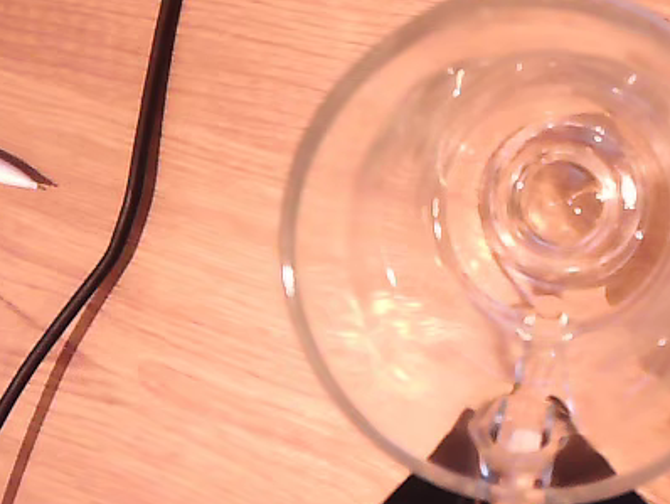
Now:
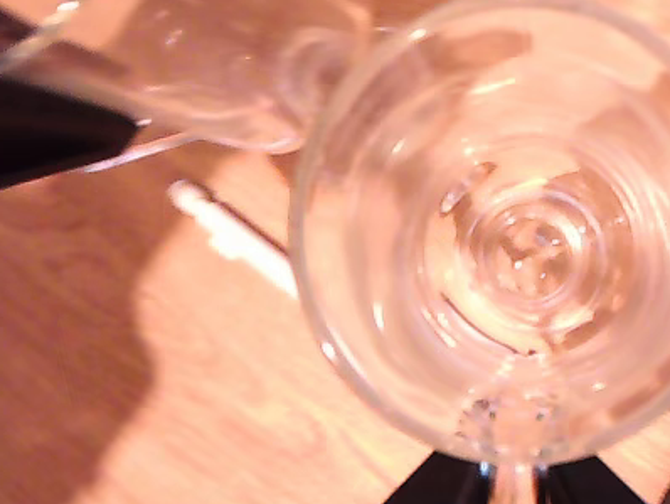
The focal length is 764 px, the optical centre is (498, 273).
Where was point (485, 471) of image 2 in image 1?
moved
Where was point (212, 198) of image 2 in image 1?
out of view
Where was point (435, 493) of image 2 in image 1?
on the gripper
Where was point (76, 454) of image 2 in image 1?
out of view
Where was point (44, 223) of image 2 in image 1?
out of view
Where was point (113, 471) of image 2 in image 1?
out of view
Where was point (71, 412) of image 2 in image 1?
out of view
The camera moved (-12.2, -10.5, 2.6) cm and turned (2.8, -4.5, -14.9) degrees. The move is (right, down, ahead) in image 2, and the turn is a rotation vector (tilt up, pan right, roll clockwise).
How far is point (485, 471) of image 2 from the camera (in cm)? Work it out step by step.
Same point in image 1: it moved, so can't triangulate
Depth ≈ 11.0 cm
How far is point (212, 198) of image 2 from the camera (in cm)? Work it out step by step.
Same point in image 1: out of view, so can't triangulate
Depth ≈ 25.3 cm
